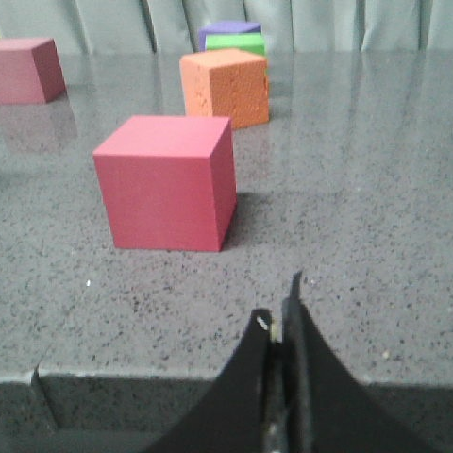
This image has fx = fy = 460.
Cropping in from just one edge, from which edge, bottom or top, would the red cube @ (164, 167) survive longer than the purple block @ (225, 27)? top
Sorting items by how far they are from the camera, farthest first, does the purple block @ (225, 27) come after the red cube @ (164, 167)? no
